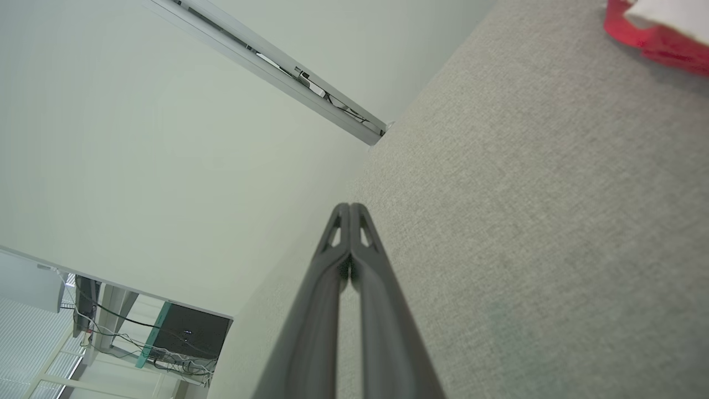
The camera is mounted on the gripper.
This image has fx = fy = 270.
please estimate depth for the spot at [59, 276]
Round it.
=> Somewhere near 47 inches.
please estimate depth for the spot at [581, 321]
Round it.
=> Somewhere near 4 inches.
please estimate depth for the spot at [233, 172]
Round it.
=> Somewhere near 30 inches.
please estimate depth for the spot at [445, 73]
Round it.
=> Somewhere near 13 inches.
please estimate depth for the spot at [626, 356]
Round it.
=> Somewhere near 4 inches.
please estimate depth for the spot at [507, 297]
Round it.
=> Somewhere near 6 inches.
